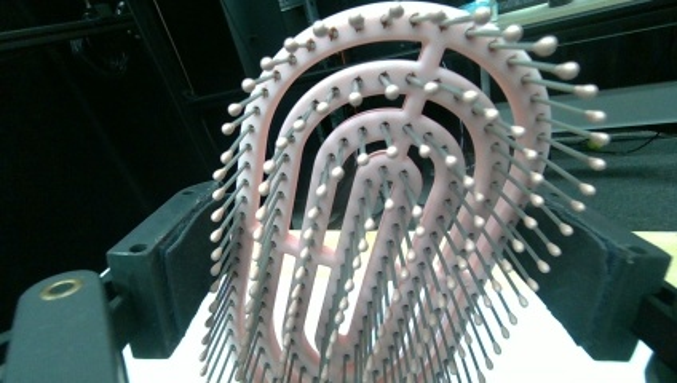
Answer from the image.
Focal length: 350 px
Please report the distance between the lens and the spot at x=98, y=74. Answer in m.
1.09 meters.
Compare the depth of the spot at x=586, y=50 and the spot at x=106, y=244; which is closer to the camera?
The spot at x=106, y=244.
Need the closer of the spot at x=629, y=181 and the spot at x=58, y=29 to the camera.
The spot at x=58, y=29.
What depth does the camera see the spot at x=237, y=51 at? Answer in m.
1.25 meters.
